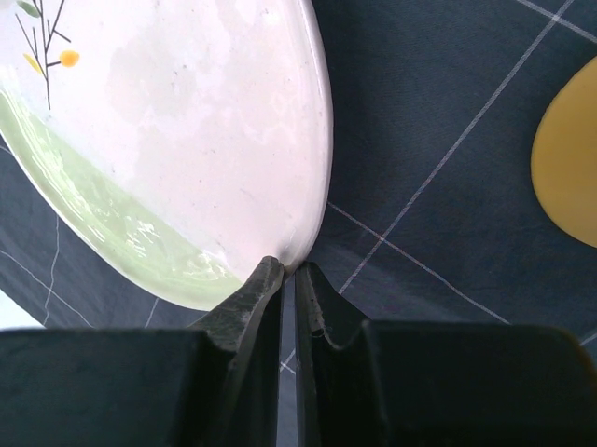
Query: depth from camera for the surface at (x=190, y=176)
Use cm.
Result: 17.0
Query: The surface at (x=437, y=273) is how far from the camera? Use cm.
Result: 15.9
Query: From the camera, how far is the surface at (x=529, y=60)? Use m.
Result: 0.119
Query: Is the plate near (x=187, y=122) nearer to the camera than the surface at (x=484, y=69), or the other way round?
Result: surface at (x=484, y=69)
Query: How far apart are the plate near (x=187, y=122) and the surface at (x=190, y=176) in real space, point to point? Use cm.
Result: 2.5
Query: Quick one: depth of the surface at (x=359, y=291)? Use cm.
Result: 17.7
